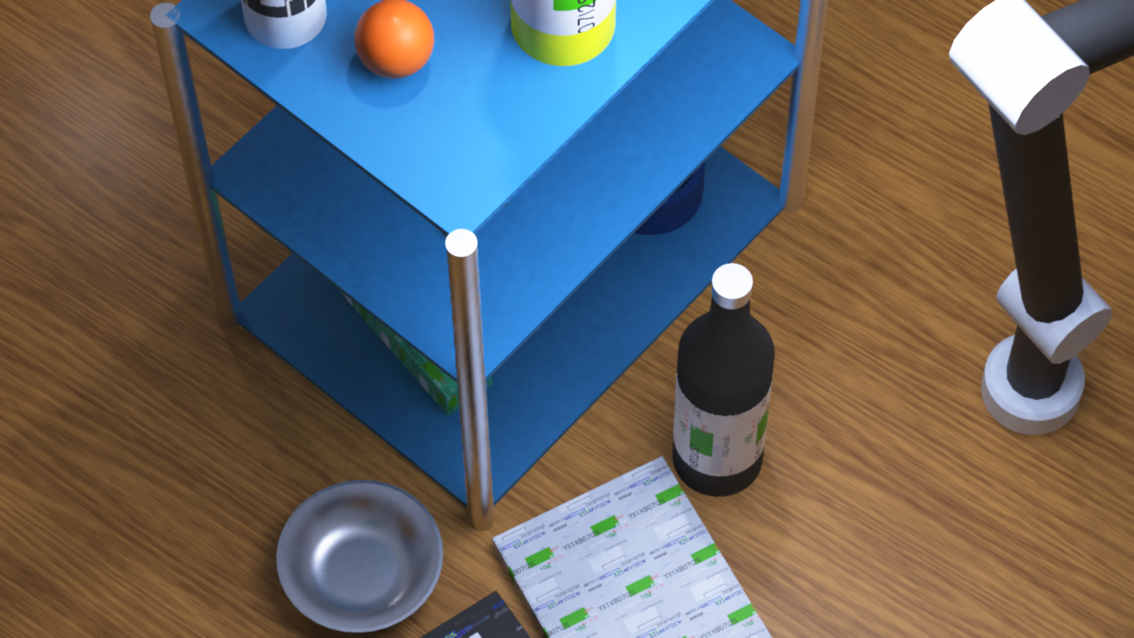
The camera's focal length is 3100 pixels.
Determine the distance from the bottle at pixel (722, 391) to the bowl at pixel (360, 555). 0.35m
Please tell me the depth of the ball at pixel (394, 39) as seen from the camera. 2.18m
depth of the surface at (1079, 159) 2.73m
